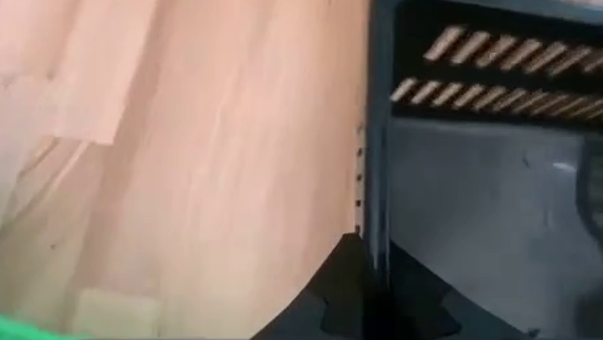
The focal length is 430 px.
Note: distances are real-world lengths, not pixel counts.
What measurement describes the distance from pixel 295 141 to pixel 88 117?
0.122m

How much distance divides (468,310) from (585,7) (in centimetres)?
9.0

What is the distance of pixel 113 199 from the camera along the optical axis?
242 mm

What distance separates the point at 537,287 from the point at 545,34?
0.093 m

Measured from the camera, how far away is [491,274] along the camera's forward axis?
150 millimetres

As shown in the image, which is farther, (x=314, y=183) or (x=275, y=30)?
(x=275, y=30)

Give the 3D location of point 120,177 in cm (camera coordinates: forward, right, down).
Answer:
(24.5, -10.2, 0.4)

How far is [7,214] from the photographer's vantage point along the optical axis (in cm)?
24.0

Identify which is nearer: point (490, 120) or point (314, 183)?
point (490, 120)

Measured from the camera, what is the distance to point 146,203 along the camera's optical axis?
241 millimetres

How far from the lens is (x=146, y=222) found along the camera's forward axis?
0.782 feet

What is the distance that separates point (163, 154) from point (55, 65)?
0.295 feet

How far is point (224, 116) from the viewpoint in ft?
0.841

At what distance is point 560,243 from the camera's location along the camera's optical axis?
0.511 ft

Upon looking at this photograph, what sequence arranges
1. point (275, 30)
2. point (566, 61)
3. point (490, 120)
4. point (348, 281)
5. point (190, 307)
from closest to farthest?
point (348, 281), point (566, 61), point (490, 120), point (190, 307), point (275, 30)

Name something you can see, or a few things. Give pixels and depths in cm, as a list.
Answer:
- black basket [543, 200]: 15.7 cm

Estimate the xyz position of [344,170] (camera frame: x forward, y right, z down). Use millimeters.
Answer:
(247, 25, 0)

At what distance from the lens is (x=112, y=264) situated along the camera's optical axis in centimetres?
23.2
